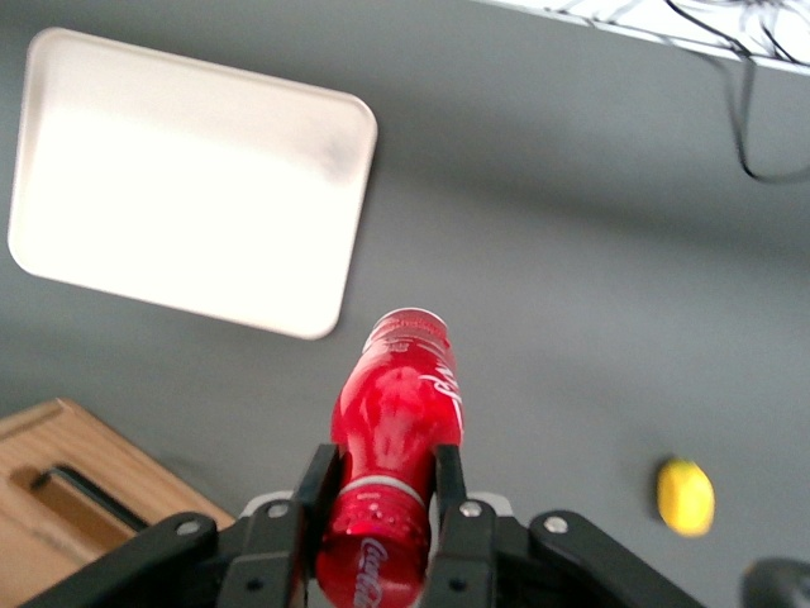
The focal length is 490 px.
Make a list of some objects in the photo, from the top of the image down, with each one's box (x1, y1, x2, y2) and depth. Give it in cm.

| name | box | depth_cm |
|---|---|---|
| white rectangular tray | [9, 29, 377, 338] | 54.6 |
| yellow lemon | [657, 459, 715, 537] | 54.0 |

